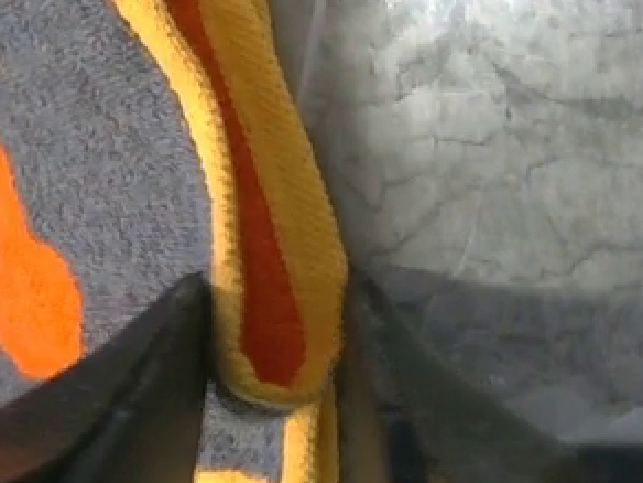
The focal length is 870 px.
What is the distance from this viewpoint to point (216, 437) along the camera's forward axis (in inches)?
6.67

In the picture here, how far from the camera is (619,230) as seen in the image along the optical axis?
0.122 meters

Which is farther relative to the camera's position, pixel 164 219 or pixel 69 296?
pixel 69 296

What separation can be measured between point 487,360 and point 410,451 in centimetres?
6.5

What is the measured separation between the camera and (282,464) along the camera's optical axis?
15.9 cm

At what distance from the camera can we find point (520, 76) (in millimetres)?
125

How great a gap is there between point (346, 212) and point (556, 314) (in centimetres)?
3.9

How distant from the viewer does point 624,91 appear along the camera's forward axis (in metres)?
0.117

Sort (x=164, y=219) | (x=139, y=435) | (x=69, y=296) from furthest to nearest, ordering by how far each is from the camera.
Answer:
(x=69, y=296)
(x=164, y=219)
(x=139, y=435)

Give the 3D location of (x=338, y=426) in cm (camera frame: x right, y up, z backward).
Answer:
(0.3, -3.3, -15.7)

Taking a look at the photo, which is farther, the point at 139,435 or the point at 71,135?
the point at 71,135

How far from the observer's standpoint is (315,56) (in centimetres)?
14.6

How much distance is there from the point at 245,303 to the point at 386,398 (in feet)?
0.164

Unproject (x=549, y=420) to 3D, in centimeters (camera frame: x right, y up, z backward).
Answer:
(3.5, -2.8, -13.7)

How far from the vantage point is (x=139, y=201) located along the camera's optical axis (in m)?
0.154

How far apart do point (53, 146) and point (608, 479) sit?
0.483 feet

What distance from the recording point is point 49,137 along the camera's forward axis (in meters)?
0.165

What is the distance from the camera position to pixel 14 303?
0.618 ft

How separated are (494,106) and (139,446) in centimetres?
7.0

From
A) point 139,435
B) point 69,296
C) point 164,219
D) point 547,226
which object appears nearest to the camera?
point 139,435

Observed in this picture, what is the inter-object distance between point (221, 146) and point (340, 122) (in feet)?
0.072

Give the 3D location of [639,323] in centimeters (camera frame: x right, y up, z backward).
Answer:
(4.5, -1.1, -12.4)

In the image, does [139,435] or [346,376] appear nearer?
[139,435]
